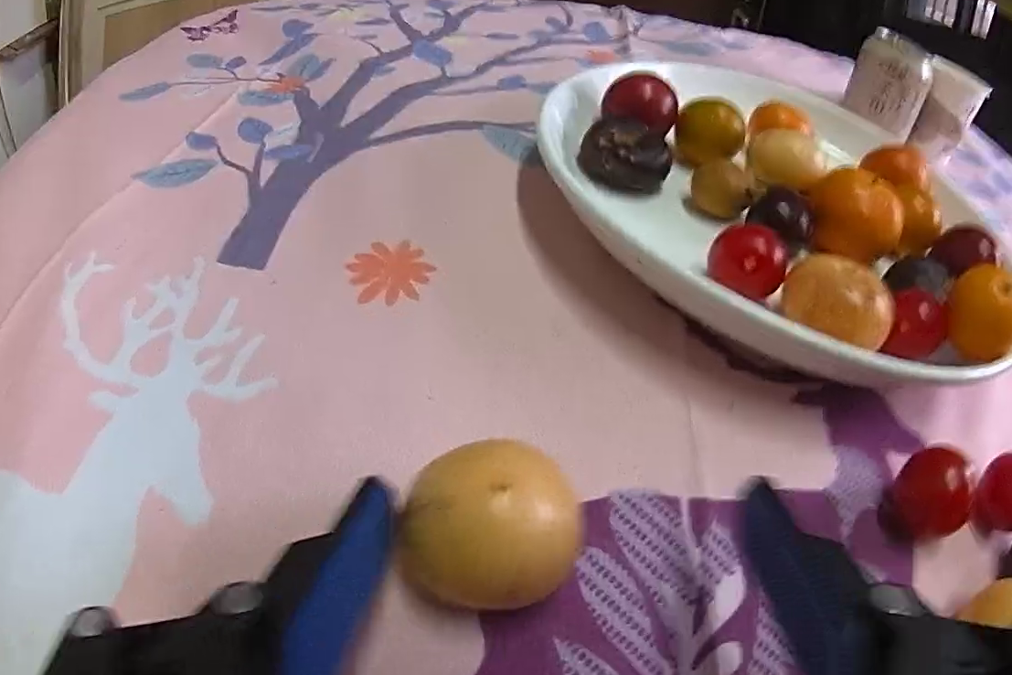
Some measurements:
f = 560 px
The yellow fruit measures 4.0 cm across.
